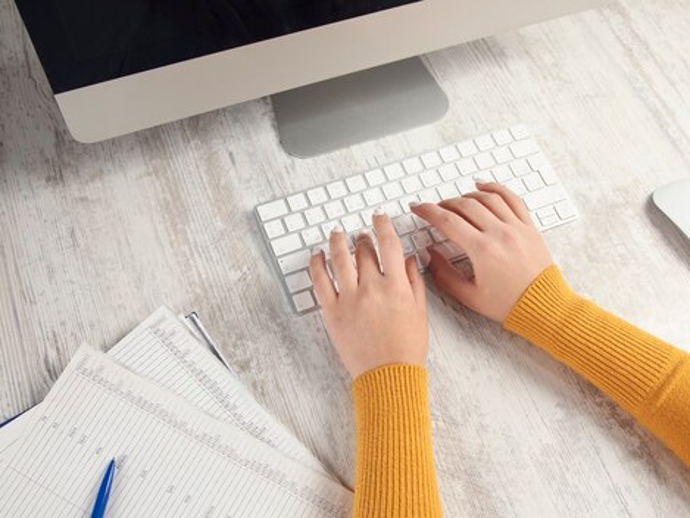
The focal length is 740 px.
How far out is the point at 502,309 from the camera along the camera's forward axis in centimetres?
66

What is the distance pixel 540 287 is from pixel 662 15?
442 mm

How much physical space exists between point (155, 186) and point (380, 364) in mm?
289

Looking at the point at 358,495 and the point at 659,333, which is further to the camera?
the point at 659,333

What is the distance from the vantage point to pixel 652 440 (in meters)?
0.63

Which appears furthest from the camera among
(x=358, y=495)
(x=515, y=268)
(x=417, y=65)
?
(x=417, y=65)

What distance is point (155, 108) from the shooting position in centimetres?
65

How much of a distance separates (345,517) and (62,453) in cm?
22

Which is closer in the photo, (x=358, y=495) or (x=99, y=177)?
(x=358, y=495)

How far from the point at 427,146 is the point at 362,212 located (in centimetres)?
12

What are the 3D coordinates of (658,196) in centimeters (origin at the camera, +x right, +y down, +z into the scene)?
(31, -6, 73)

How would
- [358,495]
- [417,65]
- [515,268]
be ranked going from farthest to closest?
[417,65], [515,268], [358,495]

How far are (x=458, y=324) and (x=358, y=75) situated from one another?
297 mm

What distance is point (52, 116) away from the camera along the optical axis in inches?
29.8

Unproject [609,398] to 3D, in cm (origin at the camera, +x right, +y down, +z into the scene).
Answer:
(23, 12, 64)

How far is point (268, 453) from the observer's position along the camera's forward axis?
0.59m

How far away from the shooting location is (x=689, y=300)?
69 centimetres

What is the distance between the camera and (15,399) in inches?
23.8

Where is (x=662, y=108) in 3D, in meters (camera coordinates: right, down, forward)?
(0.35, -0.17, 0.81)

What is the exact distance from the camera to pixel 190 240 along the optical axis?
70cm

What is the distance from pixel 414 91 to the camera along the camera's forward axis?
794 millimetres

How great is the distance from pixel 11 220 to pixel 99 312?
134mm

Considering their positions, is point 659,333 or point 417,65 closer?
point 659,333
